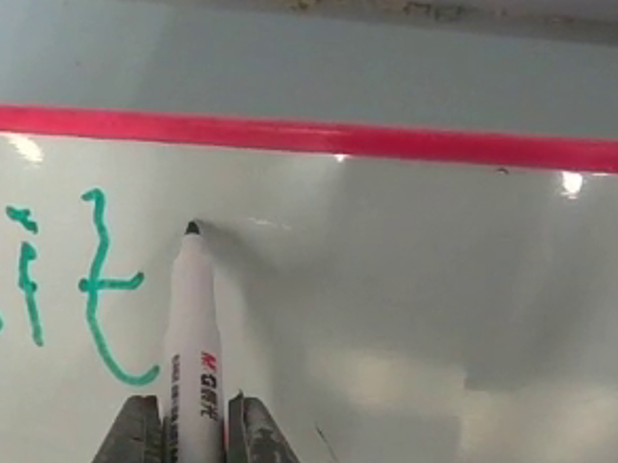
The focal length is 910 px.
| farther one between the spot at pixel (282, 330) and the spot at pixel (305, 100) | the spot at pixel (305, 100) |
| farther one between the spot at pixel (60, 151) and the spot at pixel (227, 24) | the spot at pixel (227, 24) |
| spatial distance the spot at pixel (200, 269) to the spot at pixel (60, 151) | 4.5 centimetres |
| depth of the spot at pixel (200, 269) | 17.6 centimetres |
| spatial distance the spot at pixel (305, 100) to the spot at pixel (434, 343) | 33.3 centimetres |
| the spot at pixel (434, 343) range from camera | 19.2 centimetres |
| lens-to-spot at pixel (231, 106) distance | 51.3 centimetres |
